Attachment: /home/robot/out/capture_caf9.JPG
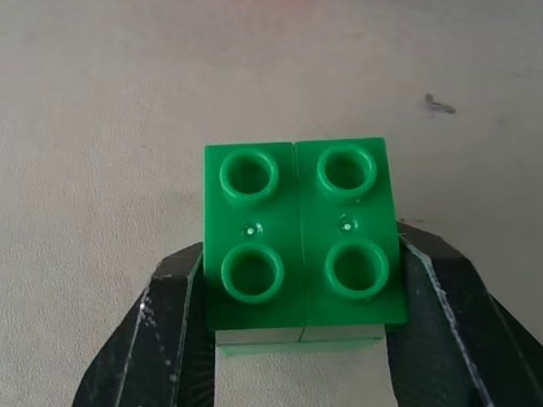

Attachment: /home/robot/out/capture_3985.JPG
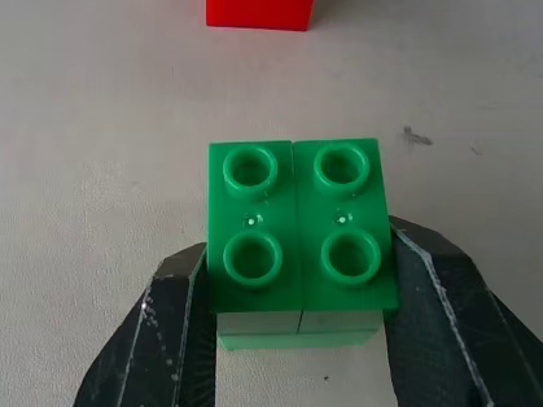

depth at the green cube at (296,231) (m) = 0.09
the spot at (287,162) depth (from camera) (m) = 0.10
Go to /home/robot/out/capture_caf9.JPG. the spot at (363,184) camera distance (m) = 0.09
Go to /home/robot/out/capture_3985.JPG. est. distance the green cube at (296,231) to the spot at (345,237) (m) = 0.01
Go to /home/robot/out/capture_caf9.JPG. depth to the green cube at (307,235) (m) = 0.09
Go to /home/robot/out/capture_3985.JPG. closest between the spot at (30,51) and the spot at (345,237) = spot at (345,237)
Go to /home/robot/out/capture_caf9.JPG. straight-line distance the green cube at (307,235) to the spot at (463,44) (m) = 0.09
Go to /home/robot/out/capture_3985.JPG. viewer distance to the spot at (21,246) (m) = 0.12
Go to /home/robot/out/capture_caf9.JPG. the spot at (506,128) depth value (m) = 0.14
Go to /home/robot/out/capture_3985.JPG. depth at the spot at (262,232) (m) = 0.09
